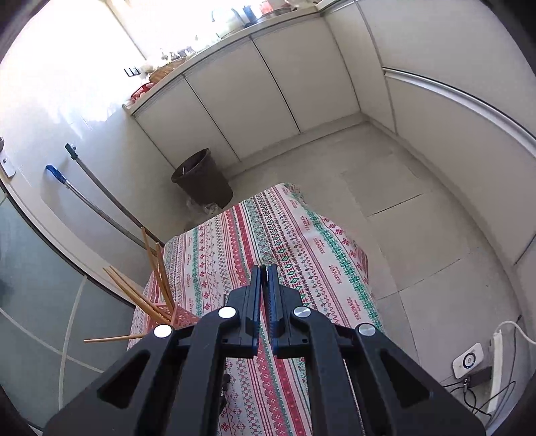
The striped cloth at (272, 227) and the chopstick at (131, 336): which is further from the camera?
The striped cloth.

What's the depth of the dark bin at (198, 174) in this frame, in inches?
38.5 in.

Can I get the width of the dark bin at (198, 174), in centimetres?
22.0 cm.

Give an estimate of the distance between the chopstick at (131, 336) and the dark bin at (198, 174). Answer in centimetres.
84.6 cm.

